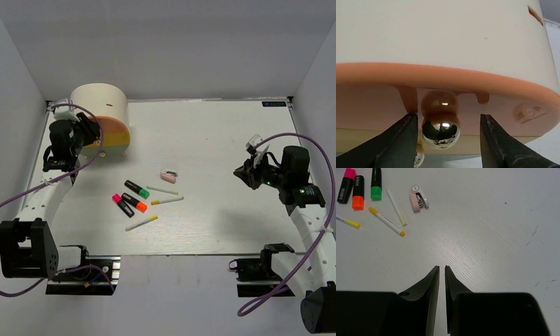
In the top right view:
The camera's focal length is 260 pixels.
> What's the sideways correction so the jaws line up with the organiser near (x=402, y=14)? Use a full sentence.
The lateral offset of the organiser near (x=402, y=14) from the gripper fingertips is 2.0 cm to the left.
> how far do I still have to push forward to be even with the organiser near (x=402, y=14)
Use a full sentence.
The axial distance from the jaws to the organiser near (x=402, y=14) is 2.0 cm.
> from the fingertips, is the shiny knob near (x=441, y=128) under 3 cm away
yep
